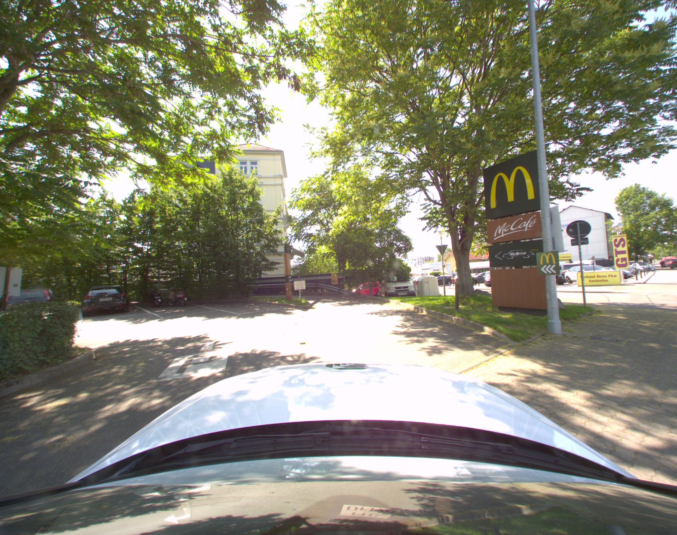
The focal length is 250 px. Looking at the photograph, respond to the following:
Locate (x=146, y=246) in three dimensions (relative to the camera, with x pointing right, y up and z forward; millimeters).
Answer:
(-12299, 1177, 15822)

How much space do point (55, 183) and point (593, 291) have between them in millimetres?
24881

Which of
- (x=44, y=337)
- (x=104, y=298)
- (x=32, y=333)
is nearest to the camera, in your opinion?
(x=32, y=333)

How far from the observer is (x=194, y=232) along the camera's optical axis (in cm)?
1655

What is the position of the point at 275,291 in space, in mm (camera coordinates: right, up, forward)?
(-5627, -2086, 21104)

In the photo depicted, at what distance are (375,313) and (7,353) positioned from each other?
27.9 ft

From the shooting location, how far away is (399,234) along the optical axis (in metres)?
18.1

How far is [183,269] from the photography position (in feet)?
53.6

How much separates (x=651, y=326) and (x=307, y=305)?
11.2 metres

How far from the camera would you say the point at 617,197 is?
54.9 metres

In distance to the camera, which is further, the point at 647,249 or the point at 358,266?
the point at 647,249

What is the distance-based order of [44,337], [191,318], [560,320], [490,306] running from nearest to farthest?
[44,337]
[560,320]
[490,306]
[191,318]

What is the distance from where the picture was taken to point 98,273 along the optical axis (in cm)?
1637

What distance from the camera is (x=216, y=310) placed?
43.5 feet

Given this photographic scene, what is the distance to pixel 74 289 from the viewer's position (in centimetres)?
1679

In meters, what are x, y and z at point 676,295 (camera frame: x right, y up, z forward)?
(16.86, -1.48, 12.84)

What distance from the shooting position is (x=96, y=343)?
713 cm

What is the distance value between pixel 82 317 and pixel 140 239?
1210cm

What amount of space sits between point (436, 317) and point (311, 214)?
47.8 feet

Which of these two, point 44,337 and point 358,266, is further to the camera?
point 358,266

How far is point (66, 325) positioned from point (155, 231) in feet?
42.2

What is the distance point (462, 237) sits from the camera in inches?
396

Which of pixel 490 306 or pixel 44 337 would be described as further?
pixel 490 306
